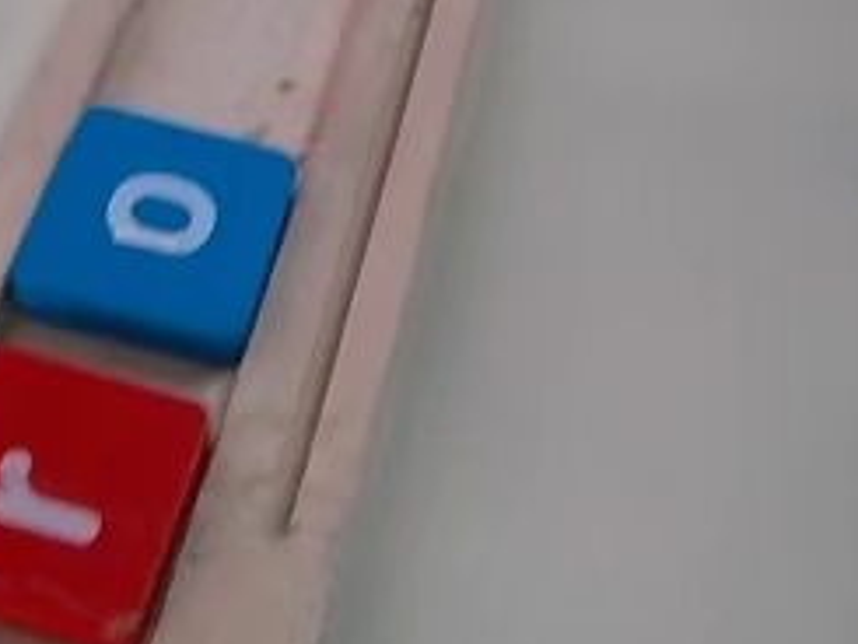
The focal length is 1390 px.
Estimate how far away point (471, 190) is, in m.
0.197
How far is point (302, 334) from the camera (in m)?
0.177
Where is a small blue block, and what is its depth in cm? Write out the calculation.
Location: (155, 225)
Edge pixels: (40, 203), (271, 262)
Apparent size = sqrt((271 - 40)^2 + (262 - 203)^2) = 238 px
True size ≈ 3.1 cm
Distance from the camera = focal length * true size / apparent size = 1390 * 3.1 / 238 = 18.1 cm
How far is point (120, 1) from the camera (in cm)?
20.3
